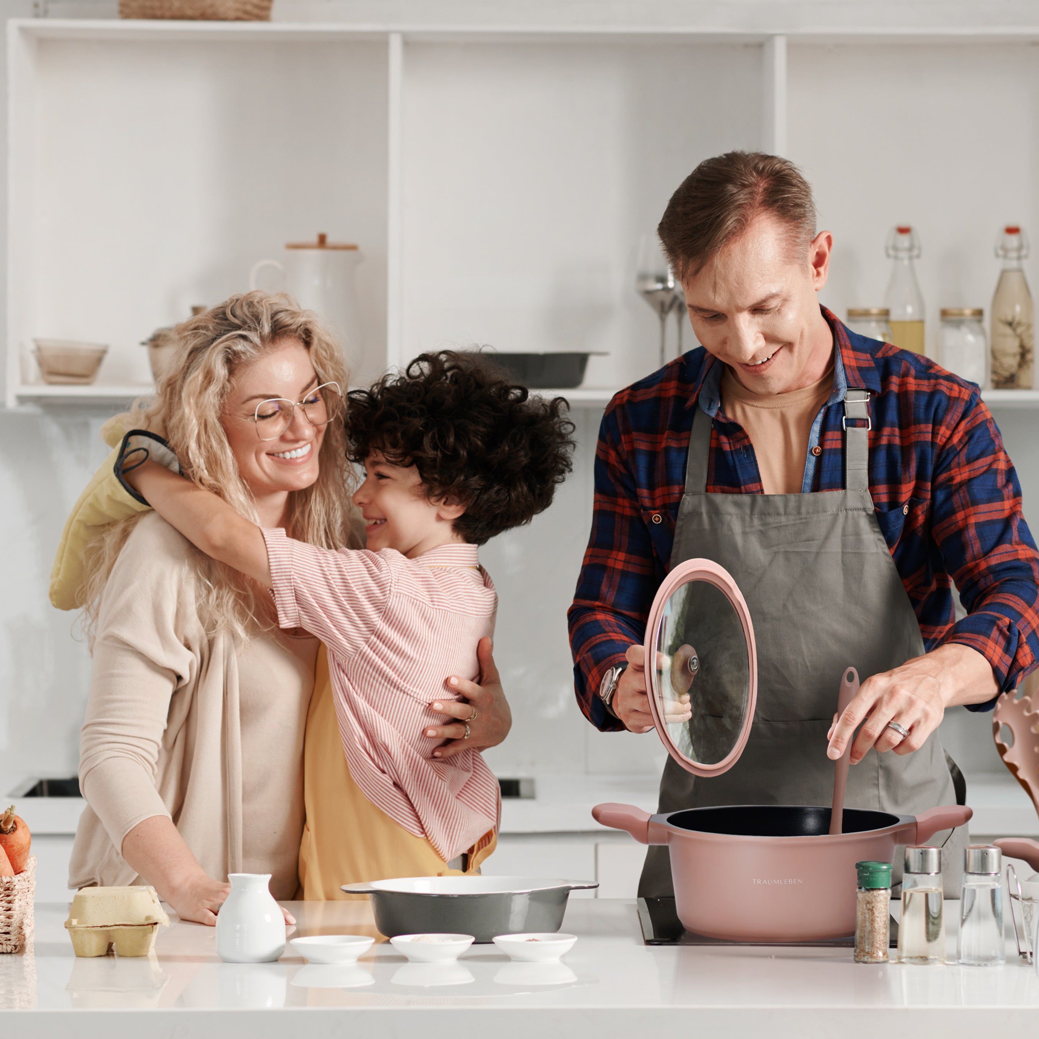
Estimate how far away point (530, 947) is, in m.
3.359
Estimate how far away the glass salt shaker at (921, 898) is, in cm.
335.4
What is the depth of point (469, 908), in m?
3.419
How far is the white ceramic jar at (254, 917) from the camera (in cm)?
336.7
